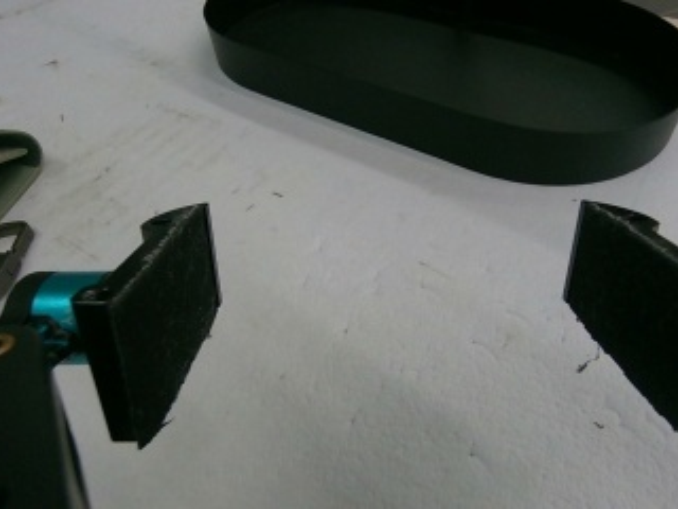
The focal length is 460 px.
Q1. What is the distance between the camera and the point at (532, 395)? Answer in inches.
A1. 5.7 in.

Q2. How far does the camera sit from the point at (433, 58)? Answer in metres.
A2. Approximately 0.292 m.

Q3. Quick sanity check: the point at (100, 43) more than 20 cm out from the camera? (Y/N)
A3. Y.

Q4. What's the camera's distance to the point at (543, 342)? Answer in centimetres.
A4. Depth: 15.6 cm.

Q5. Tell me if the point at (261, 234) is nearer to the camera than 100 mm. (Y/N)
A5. N.

